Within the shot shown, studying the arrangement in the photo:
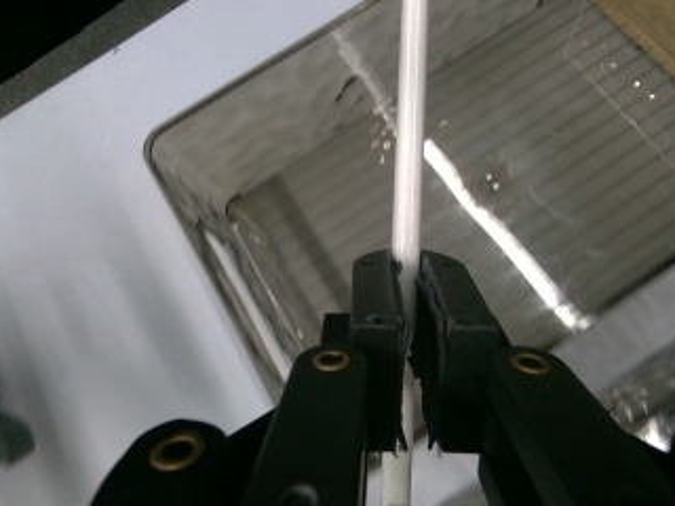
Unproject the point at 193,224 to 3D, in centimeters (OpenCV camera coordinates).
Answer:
(-5.9, -1.2, 19.0)

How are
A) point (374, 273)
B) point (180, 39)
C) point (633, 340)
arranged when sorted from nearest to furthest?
point (374, 273), point (633, 340), point (180, 39)

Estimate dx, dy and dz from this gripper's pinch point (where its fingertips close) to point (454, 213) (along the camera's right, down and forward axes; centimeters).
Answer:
(4.7, -2.7, 12.5)

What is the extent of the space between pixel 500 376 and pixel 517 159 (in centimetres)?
19.8

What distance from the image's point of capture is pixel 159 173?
18.9 centimetres

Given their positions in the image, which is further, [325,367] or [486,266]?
[486,266]

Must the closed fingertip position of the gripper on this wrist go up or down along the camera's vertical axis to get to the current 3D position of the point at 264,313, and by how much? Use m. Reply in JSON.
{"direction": "down", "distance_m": 0.025}

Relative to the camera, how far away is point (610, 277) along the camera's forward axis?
21.4 cm

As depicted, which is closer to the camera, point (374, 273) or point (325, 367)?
point (325, 367)

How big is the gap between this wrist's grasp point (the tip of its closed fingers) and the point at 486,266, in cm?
13.0

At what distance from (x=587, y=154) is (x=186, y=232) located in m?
0.20

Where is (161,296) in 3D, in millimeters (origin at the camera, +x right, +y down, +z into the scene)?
(-98, 24, 259)

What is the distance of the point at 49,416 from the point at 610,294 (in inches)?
11.72

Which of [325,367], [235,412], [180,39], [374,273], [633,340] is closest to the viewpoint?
[325,367]

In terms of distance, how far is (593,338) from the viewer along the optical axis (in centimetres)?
21.0

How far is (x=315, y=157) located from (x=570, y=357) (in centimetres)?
16.7

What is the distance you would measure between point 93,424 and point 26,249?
0.12m

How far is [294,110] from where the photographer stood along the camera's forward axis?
228 mm

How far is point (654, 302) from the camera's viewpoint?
209 millimetres

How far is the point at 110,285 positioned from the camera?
0.27m

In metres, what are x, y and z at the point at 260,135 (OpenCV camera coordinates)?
(-0.038, -0.058, 0.230)

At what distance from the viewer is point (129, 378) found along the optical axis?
251 millimetres

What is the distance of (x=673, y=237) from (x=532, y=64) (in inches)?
4.60

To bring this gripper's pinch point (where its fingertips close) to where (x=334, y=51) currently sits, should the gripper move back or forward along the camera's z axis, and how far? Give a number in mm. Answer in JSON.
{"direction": "forward", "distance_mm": 95}

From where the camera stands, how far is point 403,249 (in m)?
0.10

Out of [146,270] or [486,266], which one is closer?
[486,266]

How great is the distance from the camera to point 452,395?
73 millimetres
